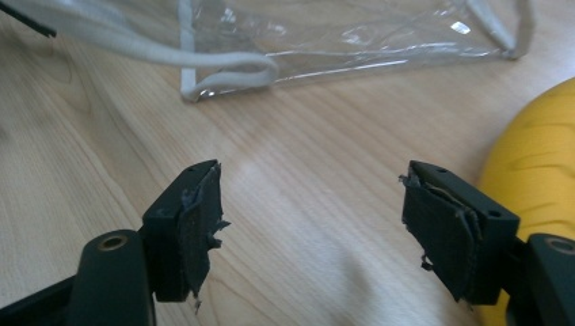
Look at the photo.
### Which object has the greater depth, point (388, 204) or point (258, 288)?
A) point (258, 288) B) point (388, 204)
B)

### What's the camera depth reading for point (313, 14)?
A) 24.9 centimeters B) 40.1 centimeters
A)

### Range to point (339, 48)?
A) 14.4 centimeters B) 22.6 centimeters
B)

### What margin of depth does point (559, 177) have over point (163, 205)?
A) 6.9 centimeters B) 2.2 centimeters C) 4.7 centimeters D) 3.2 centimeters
C)

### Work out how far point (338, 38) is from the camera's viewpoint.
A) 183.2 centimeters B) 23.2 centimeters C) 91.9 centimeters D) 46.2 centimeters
B)

